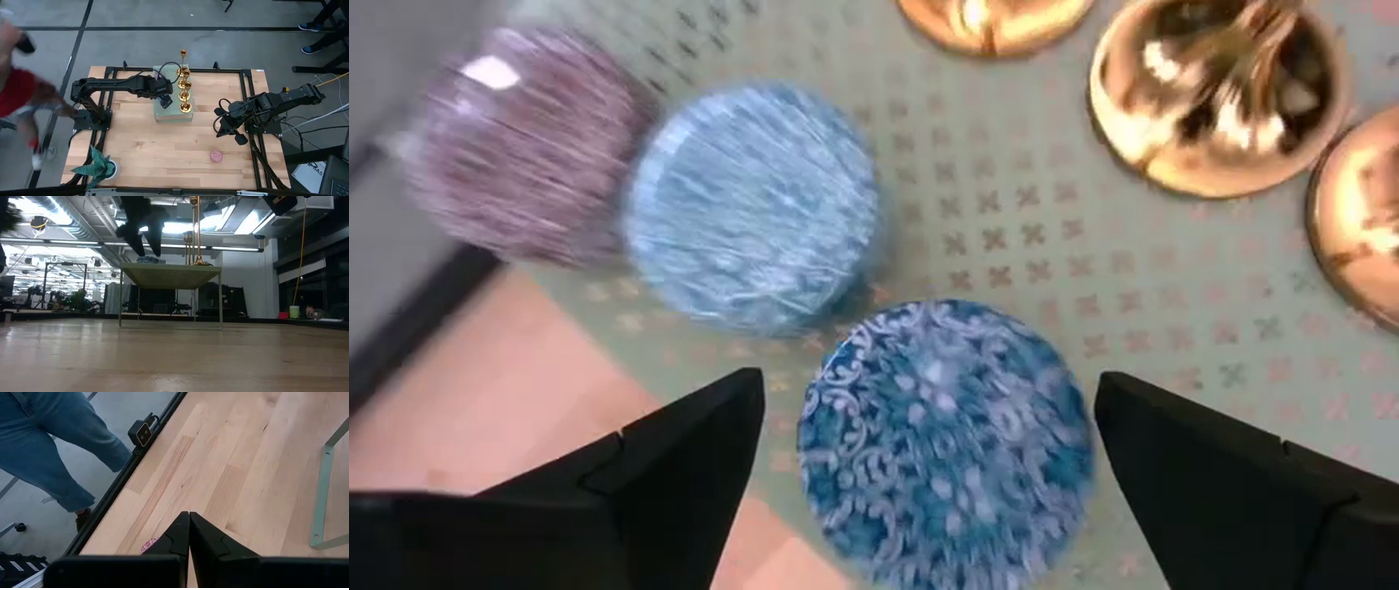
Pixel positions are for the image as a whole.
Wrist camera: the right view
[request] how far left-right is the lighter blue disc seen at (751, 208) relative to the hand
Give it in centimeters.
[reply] 3.9 to the left
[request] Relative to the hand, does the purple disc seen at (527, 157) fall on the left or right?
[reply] left
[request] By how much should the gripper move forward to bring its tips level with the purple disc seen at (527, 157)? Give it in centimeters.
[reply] 4.1
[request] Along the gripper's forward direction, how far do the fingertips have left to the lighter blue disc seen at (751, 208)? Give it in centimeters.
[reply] 2.5
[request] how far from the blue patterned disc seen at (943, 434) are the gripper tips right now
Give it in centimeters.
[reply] 0.9
